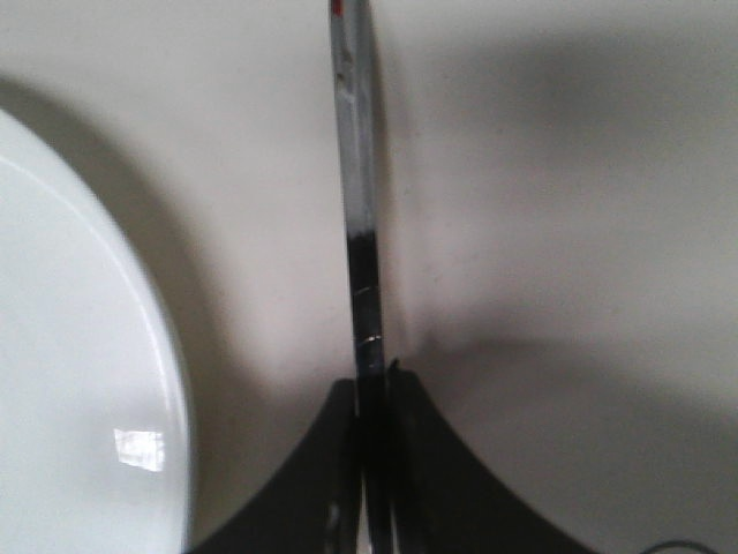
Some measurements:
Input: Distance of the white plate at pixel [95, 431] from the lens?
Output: about 0.133 meters
